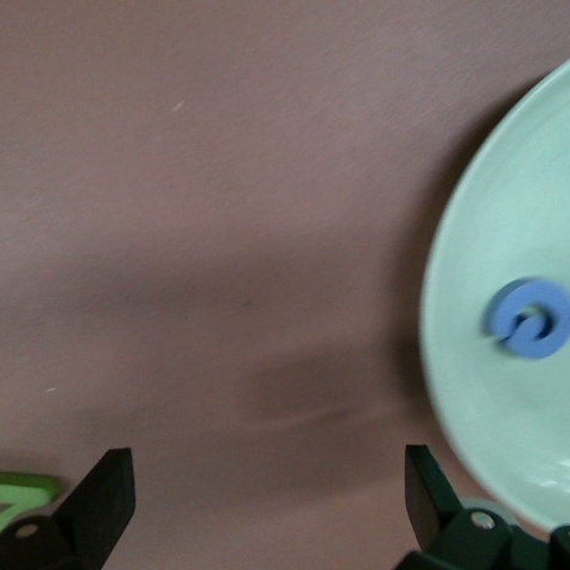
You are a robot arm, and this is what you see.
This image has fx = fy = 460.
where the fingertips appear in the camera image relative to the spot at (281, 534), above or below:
Above
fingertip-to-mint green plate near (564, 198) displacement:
Right: 0.112 metres; up: 0.092 metres; forward: 0.020 metres
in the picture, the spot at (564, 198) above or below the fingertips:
Above
